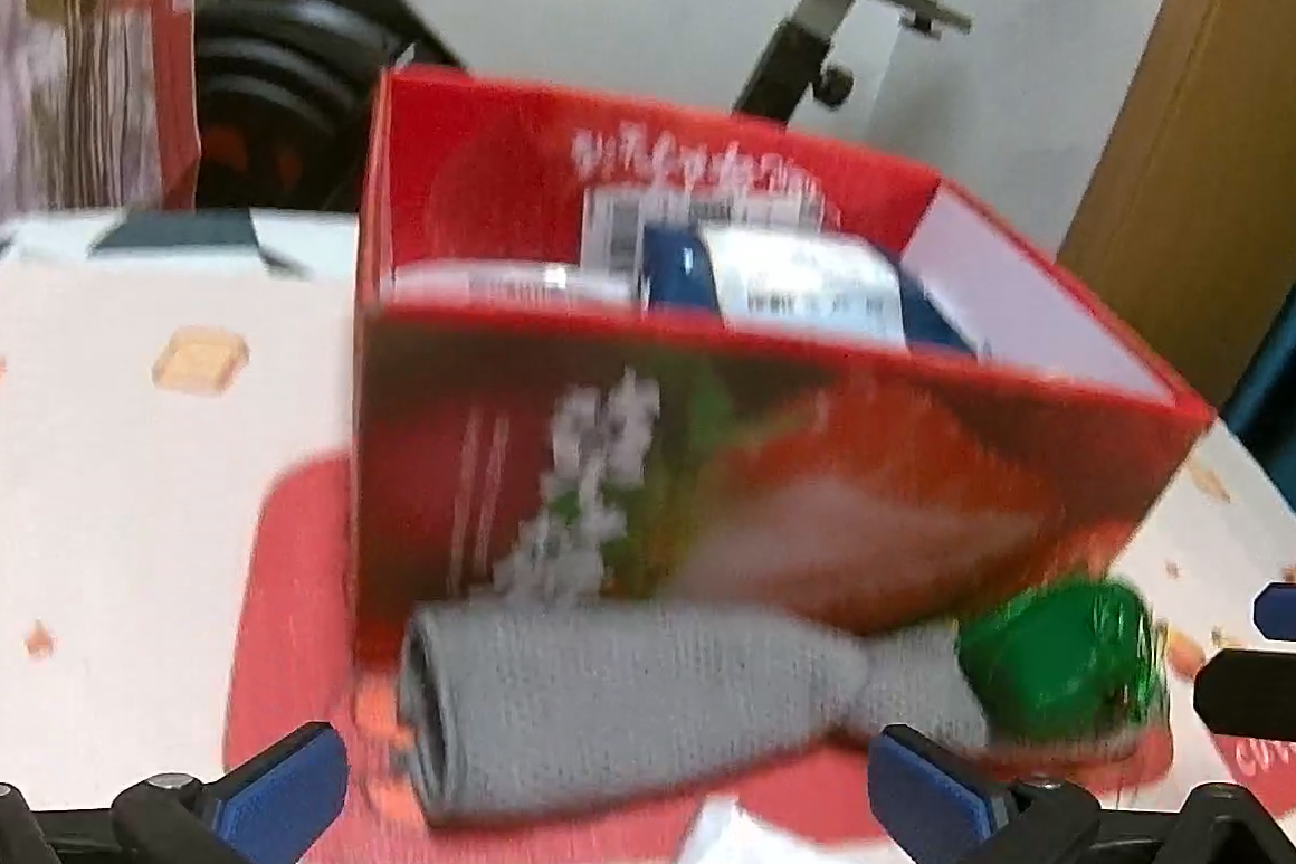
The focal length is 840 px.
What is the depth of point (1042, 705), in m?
0.237
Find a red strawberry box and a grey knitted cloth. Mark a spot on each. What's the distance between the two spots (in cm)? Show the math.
Red strawberry box: at (542, 454), depth ≈ 20.6 cm
Grey knitted cloth: at (530, 711), depth ≈ 21.6 cm
Offset across the image ≈ 6.6 cm
Depth offset = 21.6 - 20.6 = 1.0 cm
Distance = √(offset across the image² + depth offset²) = √(6.6² + 1.0²) = 6.7 cm
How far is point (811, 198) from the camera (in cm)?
40.2
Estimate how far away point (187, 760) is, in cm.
21.2
